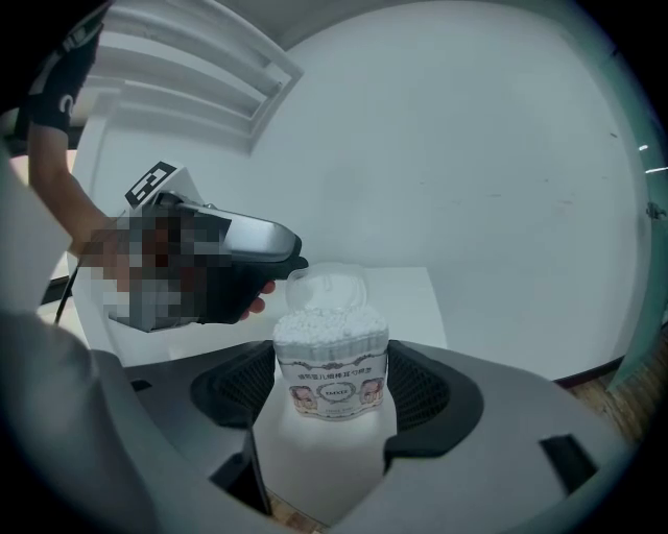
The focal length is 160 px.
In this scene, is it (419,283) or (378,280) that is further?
(378,280)

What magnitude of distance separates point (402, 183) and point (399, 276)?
1.225ft

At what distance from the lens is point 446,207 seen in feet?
1.611

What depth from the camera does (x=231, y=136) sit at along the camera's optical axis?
782mm

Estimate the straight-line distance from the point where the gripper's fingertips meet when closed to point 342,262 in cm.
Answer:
62.0

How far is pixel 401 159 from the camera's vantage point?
529mm

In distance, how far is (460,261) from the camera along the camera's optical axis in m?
0.497

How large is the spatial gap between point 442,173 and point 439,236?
23.8 cm

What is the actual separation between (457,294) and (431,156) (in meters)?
0.541

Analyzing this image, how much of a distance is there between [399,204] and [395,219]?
0.060m

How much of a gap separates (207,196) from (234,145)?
0.446 meters

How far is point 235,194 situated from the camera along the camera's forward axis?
85.5 cm

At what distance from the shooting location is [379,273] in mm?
524

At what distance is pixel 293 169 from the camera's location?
2.509ft

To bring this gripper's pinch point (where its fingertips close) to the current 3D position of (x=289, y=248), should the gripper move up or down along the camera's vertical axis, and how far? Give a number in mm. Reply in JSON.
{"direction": "up", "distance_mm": 62}

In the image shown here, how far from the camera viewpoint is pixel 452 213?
0.484 meters

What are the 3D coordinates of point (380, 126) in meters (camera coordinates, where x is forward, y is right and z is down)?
(0.532, 0.199, -0.583)

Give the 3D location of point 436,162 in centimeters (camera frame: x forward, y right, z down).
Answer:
(47.1, 38.9, -38.2)

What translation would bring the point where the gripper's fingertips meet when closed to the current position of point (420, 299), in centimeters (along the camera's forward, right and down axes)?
(19.3, 18.7, 2.3)

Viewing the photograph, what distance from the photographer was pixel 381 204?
60.2 centimetres

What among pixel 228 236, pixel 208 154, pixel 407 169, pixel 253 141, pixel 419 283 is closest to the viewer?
pixel 228 236

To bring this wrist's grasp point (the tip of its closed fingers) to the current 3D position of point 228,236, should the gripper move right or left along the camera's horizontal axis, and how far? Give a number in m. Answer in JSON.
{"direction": "left", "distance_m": 0.056}

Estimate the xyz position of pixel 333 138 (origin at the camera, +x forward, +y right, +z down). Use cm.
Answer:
(63.4, -0.1, -59.7)

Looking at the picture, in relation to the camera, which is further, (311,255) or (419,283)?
(311,255)

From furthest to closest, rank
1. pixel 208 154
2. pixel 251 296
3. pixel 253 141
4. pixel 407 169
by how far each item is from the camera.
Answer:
1. pixel 253 141
2. pixel 208 154
3. pixel 407 169
4. pixel 251 296

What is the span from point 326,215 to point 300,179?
0.254 metres

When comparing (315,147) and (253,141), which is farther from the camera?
(253,141)
